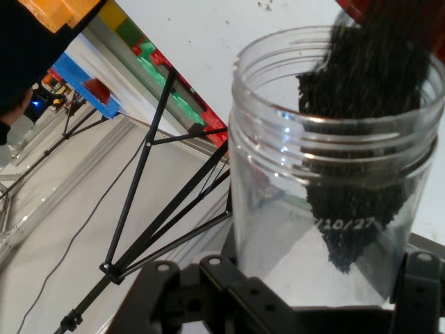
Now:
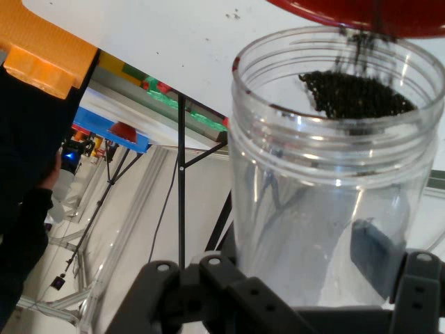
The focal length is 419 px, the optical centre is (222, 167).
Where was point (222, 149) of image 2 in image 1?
[188, 140]
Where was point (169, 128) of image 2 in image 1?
[147, 102]
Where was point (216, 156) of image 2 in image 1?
[179, 145]
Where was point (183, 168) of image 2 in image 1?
[149, 145]
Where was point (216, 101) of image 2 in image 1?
[208, 89]
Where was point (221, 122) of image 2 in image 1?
[200, 114]
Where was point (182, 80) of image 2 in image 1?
[182, 56]
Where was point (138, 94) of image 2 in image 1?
[128, 57]
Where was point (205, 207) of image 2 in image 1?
[153, 191]
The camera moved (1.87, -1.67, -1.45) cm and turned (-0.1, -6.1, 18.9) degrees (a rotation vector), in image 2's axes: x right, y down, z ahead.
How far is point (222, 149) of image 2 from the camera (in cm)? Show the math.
Same point in image 1: (188, 140)
Lens distortion: small
Corrected for the turn = (188, 140) rotated by (0.1, 6.1, -18.9) degrees = (225, 145)
Disparity in y = 145 - 149 = -4 px, too small to triangulate
Depth ≈ 180.6 cm
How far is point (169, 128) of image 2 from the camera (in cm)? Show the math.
Same point in image 1: (147, 102)
Lens distortion: small
Corrected for the turn = (147, 102) rotated by (0.1, 6.1, -18.9) degrees = (175, 122)
Disparity in x = 175 - 169 = 6 px, too small to triangulate
Depth ≈ 140.0 cm
